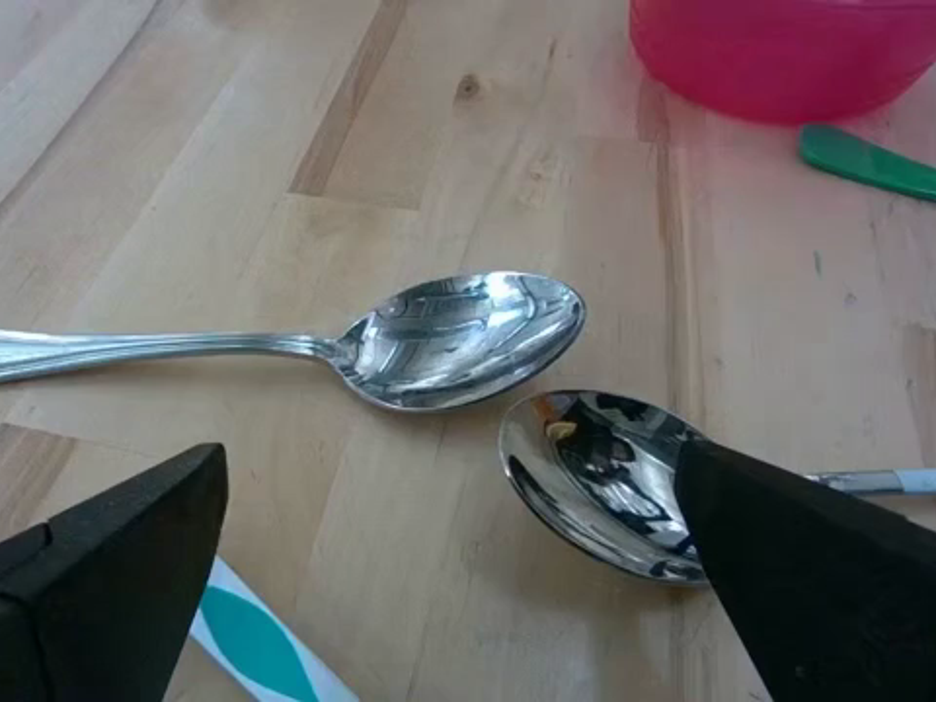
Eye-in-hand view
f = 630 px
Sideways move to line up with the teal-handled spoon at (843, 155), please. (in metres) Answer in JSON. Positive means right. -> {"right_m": 0.135}
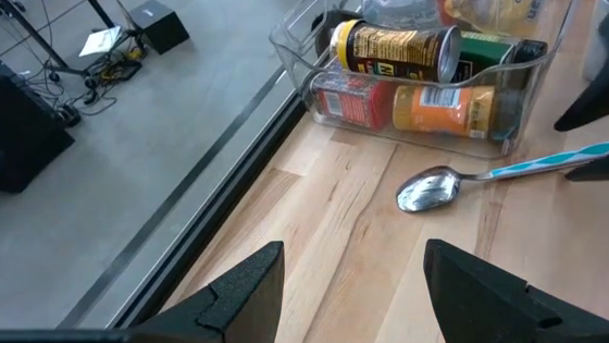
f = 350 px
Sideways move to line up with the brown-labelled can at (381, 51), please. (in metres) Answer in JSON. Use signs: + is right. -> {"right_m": 0.043}
